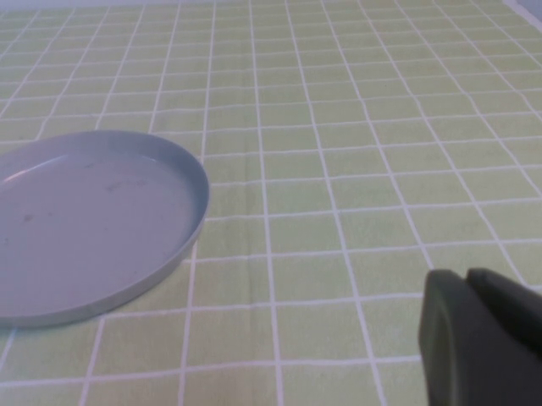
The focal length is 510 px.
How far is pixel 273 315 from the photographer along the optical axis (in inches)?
11.26

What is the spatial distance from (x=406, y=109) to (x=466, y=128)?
2.20 inches

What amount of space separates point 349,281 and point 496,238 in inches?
4.08

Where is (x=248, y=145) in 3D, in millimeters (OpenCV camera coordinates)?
(-17, -57, 424)

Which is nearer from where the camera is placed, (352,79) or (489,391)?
(489,391)

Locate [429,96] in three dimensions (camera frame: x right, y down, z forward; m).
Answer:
(0.149, -0.110, 0.480)

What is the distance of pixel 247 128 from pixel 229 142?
0.085 feet

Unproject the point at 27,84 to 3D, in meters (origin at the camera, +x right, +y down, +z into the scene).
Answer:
(-0.250, -0.135, 0.536)

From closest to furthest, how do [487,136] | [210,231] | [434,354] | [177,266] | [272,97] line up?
1. [434,354]
2. [177,266]
3. [210,231]
4. [487,136]
5. [272,97]

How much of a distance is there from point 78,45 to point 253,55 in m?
0.216

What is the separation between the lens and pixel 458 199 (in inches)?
14.26

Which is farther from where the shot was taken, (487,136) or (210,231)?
(487,136)

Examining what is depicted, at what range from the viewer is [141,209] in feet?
1.168

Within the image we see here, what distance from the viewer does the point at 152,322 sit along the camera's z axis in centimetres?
28.5

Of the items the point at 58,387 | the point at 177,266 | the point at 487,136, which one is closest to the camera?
the point at 58,387

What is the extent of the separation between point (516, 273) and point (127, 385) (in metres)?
0.227

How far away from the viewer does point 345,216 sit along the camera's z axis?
351 mm

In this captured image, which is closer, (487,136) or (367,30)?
(487,136)

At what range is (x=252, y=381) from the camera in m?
0.255

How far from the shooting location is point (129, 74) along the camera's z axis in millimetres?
543

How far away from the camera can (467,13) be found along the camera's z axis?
63.8cm

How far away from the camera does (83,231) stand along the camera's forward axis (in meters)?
0.342

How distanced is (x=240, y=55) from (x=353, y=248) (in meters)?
0.322
